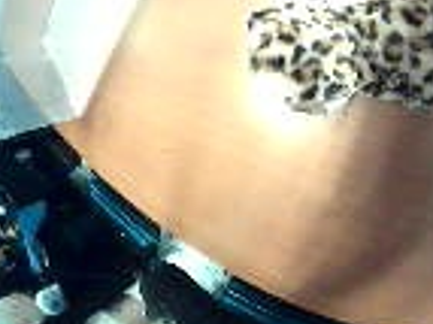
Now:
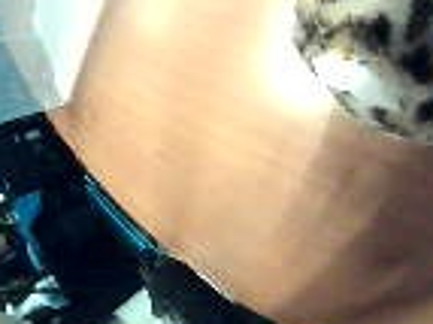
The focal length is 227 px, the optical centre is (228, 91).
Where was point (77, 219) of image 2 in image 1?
[80, 228]
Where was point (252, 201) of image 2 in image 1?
[235, 178]
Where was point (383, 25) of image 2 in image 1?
[281, 59]
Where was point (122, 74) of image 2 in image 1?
[135, 91]
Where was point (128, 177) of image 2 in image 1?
[137, 174]
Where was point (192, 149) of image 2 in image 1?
[190, 144]
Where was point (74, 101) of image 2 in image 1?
[87, 114]
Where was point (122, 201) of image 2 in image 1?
[130, 196]
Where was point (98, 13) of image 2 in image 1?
[113, 43]
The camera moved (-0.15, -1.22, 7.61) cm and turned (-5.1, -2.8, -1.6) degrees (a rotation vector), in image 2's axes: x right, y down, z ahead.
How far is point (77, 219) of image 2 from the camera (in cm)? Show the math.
In image 1: (80, 228)
Lens distortion: too large to triangulate
Depth by eye ≈ 46.5 cm
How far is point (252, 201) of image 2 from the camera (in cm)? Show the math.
In image 1: (235, 178)
Lens distortion: too large to triangulate
Depth by eye ≈ 16.2 cm
